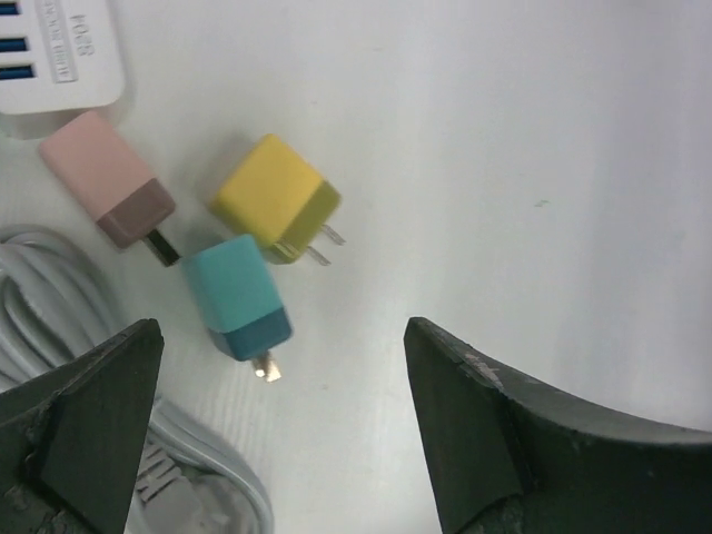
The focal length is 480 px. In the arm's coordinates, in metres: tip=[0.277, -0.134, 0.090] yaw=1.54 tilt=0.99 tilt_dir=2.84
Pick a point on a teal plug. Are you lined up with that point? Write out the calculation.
Teal plug: pixel (238, 295)
Going straight down, the gripper lands at: (245, 322)
Error right in the image ≈ -0.002 m
Error up in the image ≈ 0.010 m
Image right, in the arm's axes = (cos(yaw), sin(yaw)) = (cos(1.54), sin(1.54)) = (0.031, 1.000)
Image up, in the arm's axes = (-sin(yaw), cos(yaw)) = (-1.000, 0.031)
Move = error right × image right + error up × image up = -0.002 × (0.031, 1.000) + 0.010 × (-1.000, 0.031) = (-0.010, -0.002) m
New position = tip + move = (0.277, -0.134) + (-0.010, -0.002) = (0.267, -0.136) m
Distance to move = √((-0.010)² + (-0.002)²) = 0.010 m
Lined up (within 0.02 m)? 0.010 < 0.02, so yes
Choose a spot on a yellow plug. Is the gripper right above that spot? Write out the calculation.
Yellow plug: pixel (275, 197)
Going straight down, the gripper lands at: (245, 322)
Error right in the image ≈ 0.016 m
Error up in the image ≈ 0.052 m
Image right, in the arm's axes = (cos(yaw), sin(yaw)) = (cos(1.54), sin(1.54)) = (0.031, 1.000)
Image up, in the arm's axes = (-sin(yaw), cos(yaw)) = (-1.000, 0.031)
Move = error right × image right + error up × image up = 0.016 × (0.031, 1.000) + 0.052 × (-1.000, 0.031) = (-0.052, 0.018) m
New position = tip + move = (0.277, -0.134) + (-0.052, 0.018) = (0.225, -0.116) m
Distance to move = √((-0.052)² + 0.018²) = 0.055 m
Lined up (within 0.02 m)? 0.055 ≥ 0.02, so no
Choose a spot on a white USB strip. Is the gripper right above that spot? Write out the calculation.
White USB strip: pixel (43, 56)
Going straight down, the gripper lands at: (245, 322)
Error right in the image ≈ -0.072 m
Error up in the image ≈ 0.096 m
Image right, in the arm's axes = (cos(yaw), sin(yaw)) = (cos(1.54), sin(1.54)) = (0.031, 1.000)
Image up, in the arm's axes = (-sin(yaw), cos(yaw)) = (-1.000, 0.031)
Move = error right × image right + error up × image up = -0.072 × (0.031, 1.000) + 0.096 × (-1.000, 0.031) = (-0.098, -0.069) m
New position = tip + move = (0.277, -0.134) + (-0.098, -0.069) = (0.179, -0.203) m
Distance to move = √((-0.098)² + (-0.069)²) = 0.120 m
Lined up (within 0.02 m)? 0.120 ≥ 0.02, so no
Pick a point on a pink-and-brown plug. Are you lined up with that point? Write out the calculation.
Pink-and-brown plug: pixel (108, 178)
Going straight down, the gripper lands at: (245, 322)
Error right in the image ≈ -0.051 m
Error up in the image ≈ 0.051 m
Image right, in the arm's axes = (cos(yaw), sin(yaw)) = (cos(1.54), sin(1.54)) = (0.031, 1.000)
Image up, in the arm's axes = (-sin(yaw), cos(yaw)) = (-1.000, 0.031)
Move = error right × image right + error up × image up = -0.051 × (0.031, 1.000) + 0.051 × (-1.000, 0.031) = (-0.053, -0.049) m
New position = tip + move = (0.277, -0.134) + (-0.053, -0.049) = (0.224, -0.183) m
Distance to move = √((-0.053)² + (-0.049)²) = 0.072 m
Lined up (within 0.02 m)? 0.072 ≥ 0.02, so no
